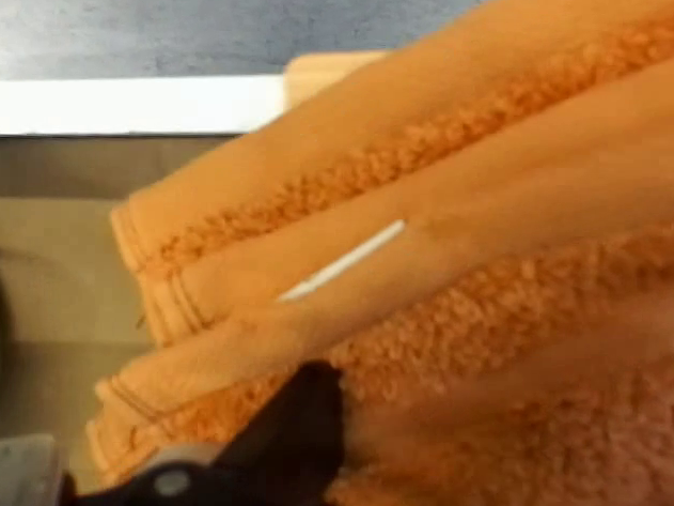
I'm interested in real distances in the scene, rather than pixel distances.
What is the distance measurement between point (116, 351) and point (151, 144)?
75 mm

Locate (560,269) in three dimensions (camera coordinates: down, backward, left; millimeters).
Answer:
(2, -117, -34)

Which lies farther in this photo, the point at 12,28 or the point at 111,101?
the point at 12,28

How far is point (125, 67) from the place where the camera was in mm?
806

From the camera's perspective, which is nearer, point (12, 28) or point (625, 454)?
point (625, 454)

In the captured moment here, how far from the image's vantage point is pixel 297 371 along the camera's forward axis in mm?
135

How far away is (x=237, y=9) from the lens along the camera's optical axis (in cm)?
76.3

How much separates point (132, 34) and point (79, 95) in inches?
25.21

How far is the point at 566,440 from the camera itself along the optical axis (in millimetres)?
123

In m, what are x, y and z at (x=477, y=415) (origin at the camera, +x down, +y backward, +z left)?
(0.027, -0.127, -0.023)

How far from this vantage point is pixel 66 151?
26.8 centimetres

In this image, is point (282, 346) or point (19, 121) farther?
point (19, 121)

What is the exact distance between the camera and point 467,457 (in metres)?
0.130

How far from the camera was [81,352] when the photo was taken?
0.284m

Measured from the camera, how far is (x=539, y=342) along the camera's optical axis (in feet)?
0.391

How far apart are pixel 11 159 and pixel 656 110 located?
22.2 centimetres
